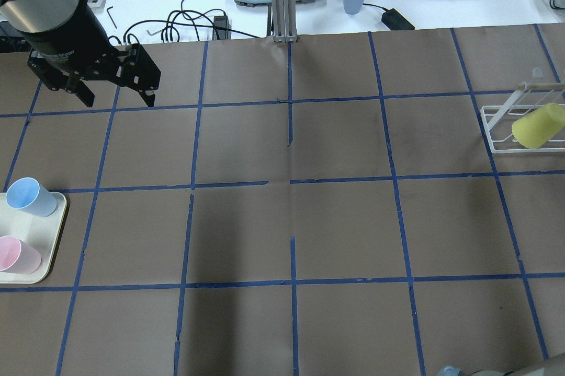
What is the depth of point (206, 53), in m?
1.077
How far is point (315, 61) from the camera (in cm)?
103.7
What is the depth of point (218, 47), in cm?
108.3
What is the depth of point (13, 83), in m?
1.071
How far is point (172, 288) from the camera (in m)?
0.797
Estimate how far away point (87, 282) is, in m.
0.808
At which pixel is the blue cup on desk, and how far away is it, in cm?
(351, 7), 118.4 cm
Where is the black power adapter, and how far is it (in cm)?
(391, 18), 117.2 cm
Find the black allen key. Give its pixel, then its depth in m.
(108, 9), 1.292 m
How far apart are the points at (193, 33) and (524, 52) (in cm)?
98.4
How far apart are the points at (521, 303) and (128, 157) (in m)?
0.958
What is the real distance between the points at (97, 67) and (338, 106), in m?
0.642
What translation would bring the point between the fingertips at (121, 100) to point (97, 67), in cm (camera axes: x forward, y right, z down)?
-9.2, 1.2, -1.8
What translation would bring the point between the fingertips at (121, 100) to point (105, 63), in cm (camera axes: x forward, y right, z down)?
-9.3, 2.3, -2.2
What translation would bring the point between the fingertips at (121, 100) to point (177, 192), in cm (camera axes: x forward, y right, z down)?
35.8, -2.1, 14.0
